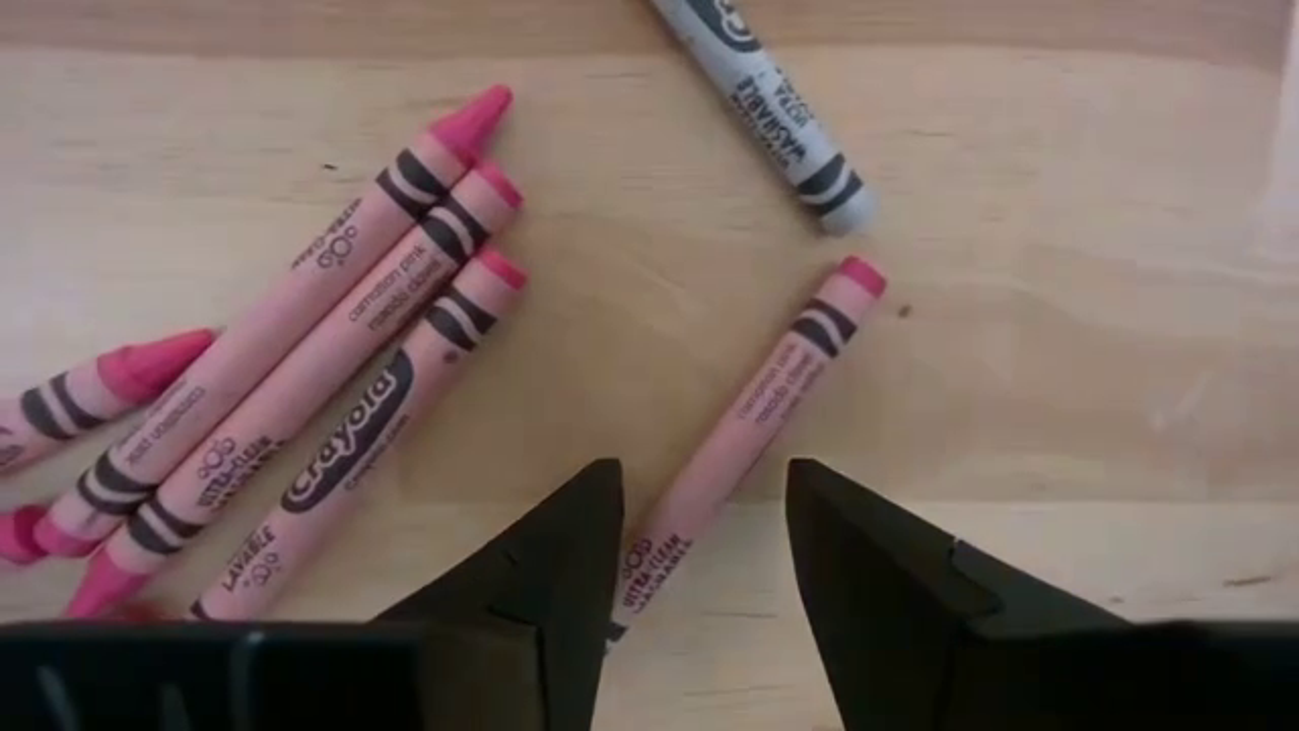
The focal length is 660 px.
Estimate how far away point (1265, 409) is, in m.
0.122
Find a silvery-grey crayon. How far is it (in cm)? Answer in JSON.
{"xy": [760, 92], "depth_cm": 9.6}
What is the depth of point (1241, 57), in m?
0.112
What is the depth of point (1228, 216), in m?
0.115
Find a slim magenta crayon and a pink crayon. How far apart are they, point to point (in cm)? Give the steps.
Slim magenta crayon: pixel (417, 267), depth ≈ 9.1 cm
Pink crayon: pixel (413, 183), depth ≈ 9.0 cm
Gap in the image plane ≈ 1.1 cm
Depth gap = 9.1 − 9.0 = 0.1 cm
Total distance = √(gap in the image plane² + depth gap²) = √(1.1² + 0.1²) = 1.1 cm
